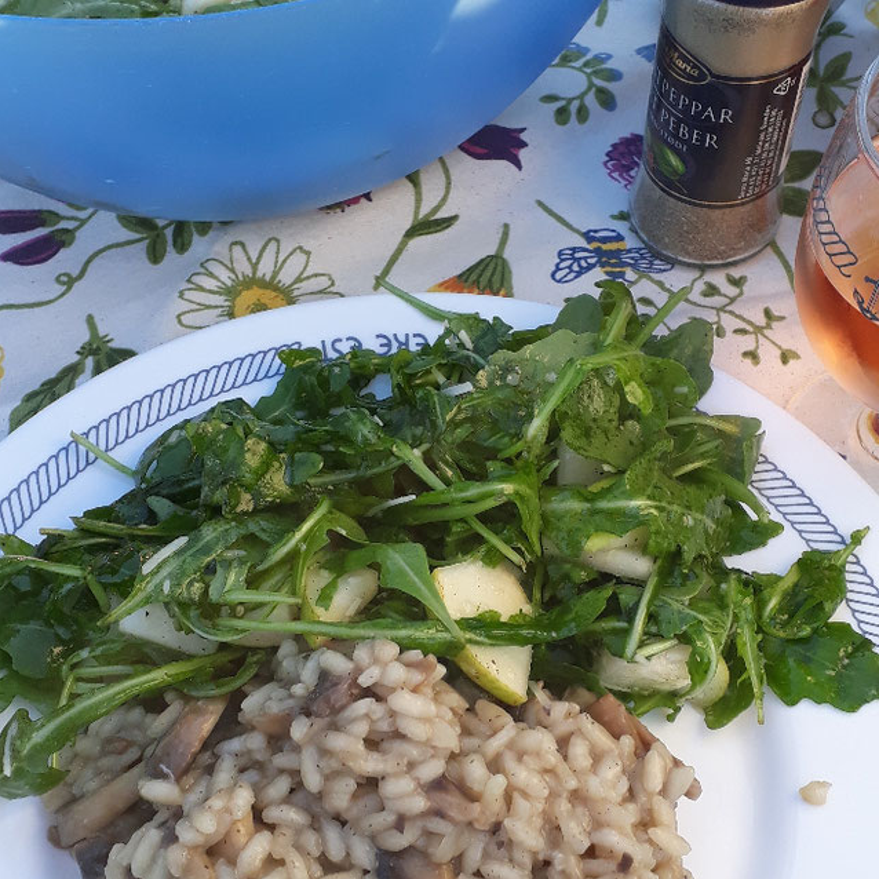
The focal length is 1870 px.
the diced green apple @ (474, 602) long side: 3.3 cm
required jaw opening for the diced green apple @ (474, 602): 2.0 cm
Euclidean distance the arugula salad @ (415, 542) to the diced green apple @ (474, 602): 2.5 cm
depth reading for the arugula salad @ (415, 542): 42.7 cm
